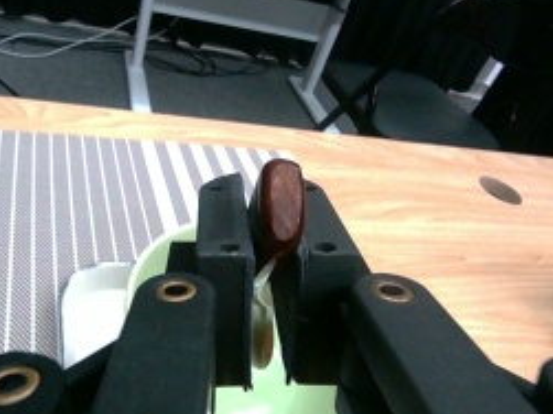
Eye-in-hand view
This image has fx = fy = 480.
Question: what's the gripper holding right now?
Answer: a utensil with a dark brown handle

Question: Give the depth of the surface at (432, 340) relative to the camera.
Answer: Estimated at 6.5 centimetres.

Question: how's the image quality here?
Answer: it's a bit soft and grainy, with a well-lit table and a darker background.

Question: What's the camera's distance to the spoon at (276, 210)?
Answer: It's roughly 8.4 centimetres from the lens.

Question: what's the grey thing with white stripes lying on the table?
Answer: a striped placemat or cloth

